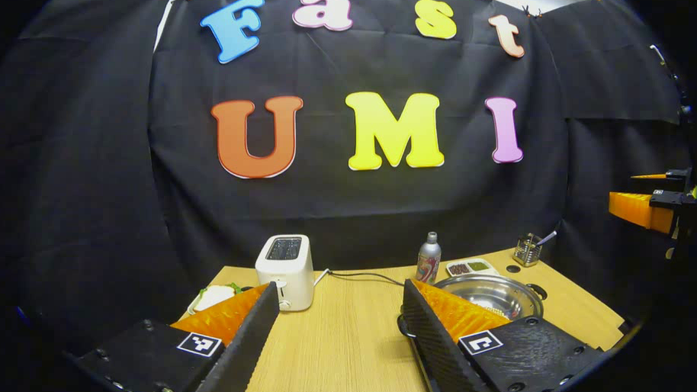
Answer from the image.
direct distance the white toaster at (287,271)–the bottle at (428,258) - 348 mm
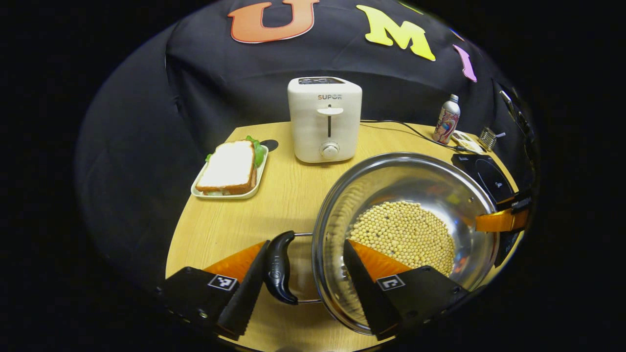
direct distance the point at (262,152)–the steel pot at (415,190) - 279 mm
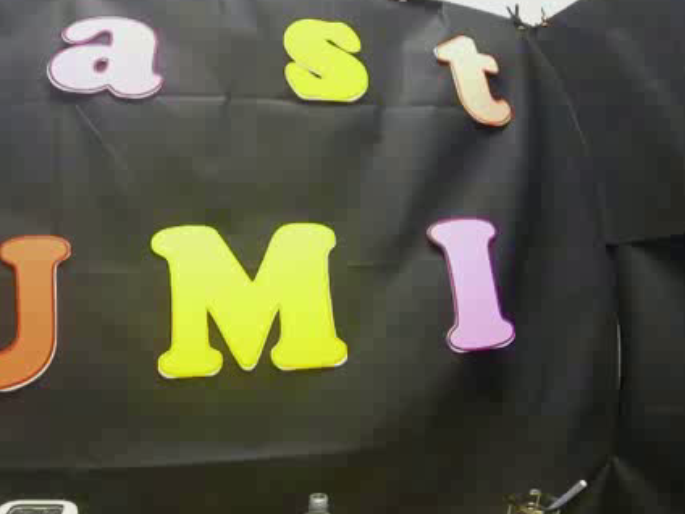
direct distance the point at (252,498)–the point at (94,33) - 1052 mm
